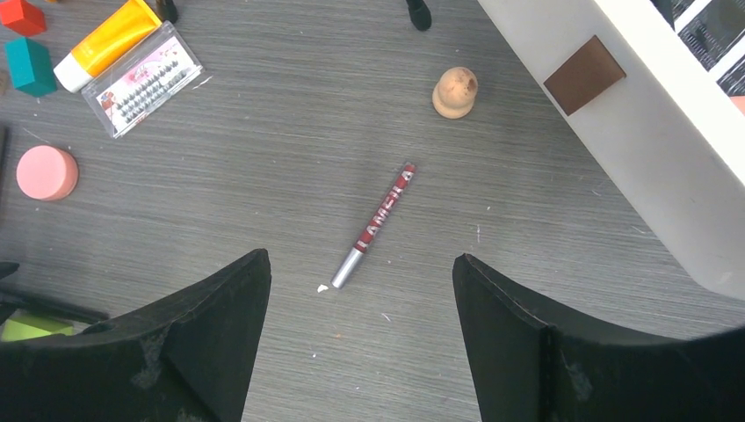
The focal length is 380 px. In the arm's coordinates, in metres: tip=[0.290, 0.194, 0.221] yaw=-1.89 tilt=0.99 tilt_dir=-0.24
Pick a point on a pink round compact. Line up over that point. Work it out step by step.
Pink round compact: pixel (47, 166)
Spot straight below the gripper: (391, 260)
Error right in the image ≈ -0.344 m
Error up in the image ≈ 0.093 m
Image right, in the arm's axes = (cos(yaw), sin(yaw)) = (cos(-1.89), sin(-1.89)) = (-0.314, -0.949)
Image up, in the arm's axes = (-sin(yaw), cos(yaw)) = (0.949, -0.314)
Move = error right × image right + error up × image up = -0.344 × (-0.314, -0.949) + 0.093 × (0.949, -0.314) = (0.196, 0.297) m
New position = tip + move = (0.290, 0.194) + (0.196, 0.297) = (0.486, 0.491) m
Length of the move = √(0.196² + 0.297²) = 0.356 m
Lined up before the move (within 0.02 m)? 0.356 ≥ 0.02, so no
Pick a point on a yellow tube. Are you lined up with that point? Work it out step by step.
Yellow tube: pixel (133, 21)
Spot straight below the gripper: (391, 260)
Error right in the image ≈ -0.260 m
Error up in the image ≈ 0.241 m
Image right, in the arm's axes = (cos(yaw), sin(yaw)) = (cos(-1.89), sin(-1.89)) = (-0.314, -0.949)
Image up, in the arm's axes = (-sin(yaw), cos(yaw)) = (0.949, -0.314)
Move = error right × image right + error up × image up = -0.260 × (-0.314, -0.949) + 0.241 × (0.949, -0.314) = (0.310, 0.171) m
New position = tip + move = (0.290, 0.194) + (0.310, 0.171) = (0.600, 0.365) m
Length of the move = √(0.310² + 0.171²) = 0.354 m
Lined up (within 0.02 m)? 0.354 ≥ 0.02, so no
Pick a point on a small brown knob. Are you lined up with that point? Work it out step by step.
Small brown knob: pixel (456, 88)
Spot straight below the gripper: (391, 260)
Error right in the image ≈ 0.057 m
Error up in the image ≈ 0.138 m
Image right, in the arm's axes = (cos(yaw), sin(yaw)) = (cos(-1.89), sin(-1.89)) = (-0.314, -0.949)
Image up, in the arm's axes = (-sin(yaw), cos(yaw)) = (0.949, -0.314)
Move = error right × image right + error up × image up = 0.057 × (-0.314, -0.949) + 0.138 × (0.949, -0.314) = (0.113, -0.097) m
New position = tip + move = (0.290, 0.194) + (0.113, -0.097) = (0.403, 0.097) m
Length of the move = √(0.113² + (-0.097)²) = 0.149 m
Lined up (within 0.02 m)? 0.149 ≥ 0.02, so no
